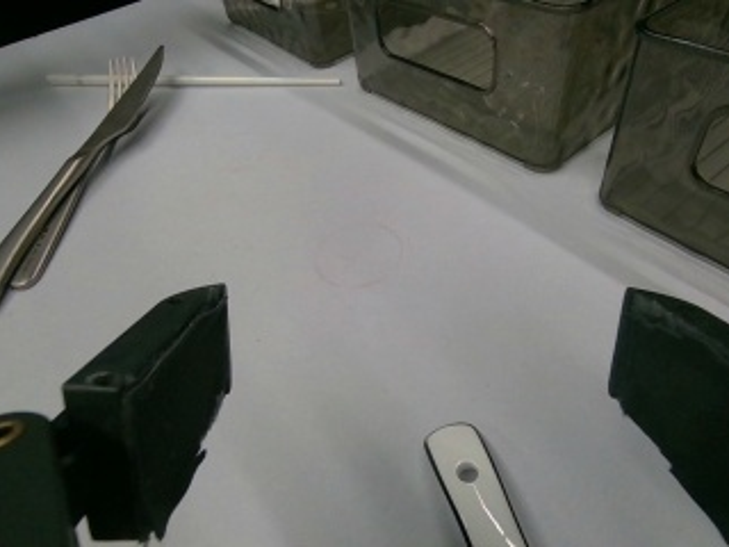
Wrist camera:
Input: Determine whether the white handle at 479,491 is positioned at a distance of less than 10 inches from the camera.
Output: yes
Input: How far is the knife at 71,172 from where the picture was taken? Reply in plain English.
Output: I'd estimate 11 inches.
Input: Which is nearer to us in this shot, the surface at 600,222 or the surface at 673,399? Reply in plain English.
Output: Pretty sure it's the surface at 673,399.
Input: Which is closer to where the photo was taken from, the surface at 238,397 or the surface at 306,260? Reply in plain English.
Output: The surface at 238,397 is the nearer one.
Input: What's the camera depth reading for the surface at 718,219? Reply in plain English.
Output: Approximately 7 inches.
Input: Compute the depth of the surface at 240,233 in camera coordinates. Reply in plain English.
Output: 10 inches.
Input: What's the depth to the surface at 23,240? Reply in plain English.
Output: That's 10 inches.
